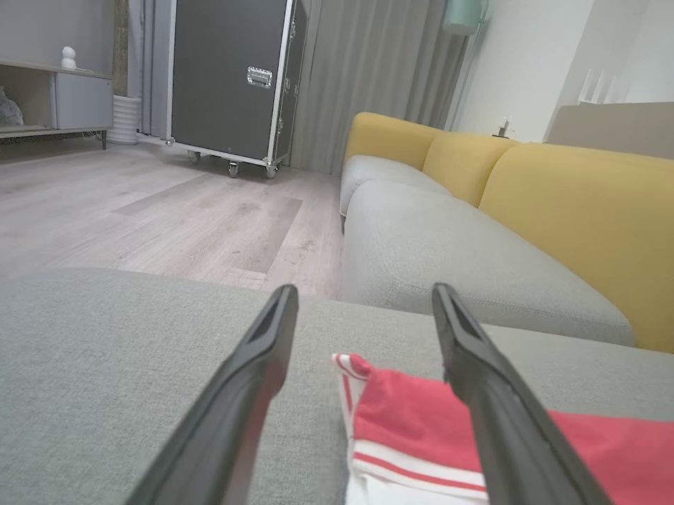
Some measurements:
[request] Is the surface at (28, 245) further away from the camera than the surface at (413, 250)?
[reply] Yes
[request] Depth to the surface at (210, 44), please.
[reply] 227.9 cm
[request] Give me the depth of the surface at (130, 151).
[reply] 269.7 cm
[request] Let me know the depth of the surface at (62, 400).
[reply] 21.5 cm
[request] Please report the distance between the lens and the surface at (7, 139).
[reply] 223.4 cm
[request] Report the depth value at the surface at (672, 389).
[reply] 34.5 cm
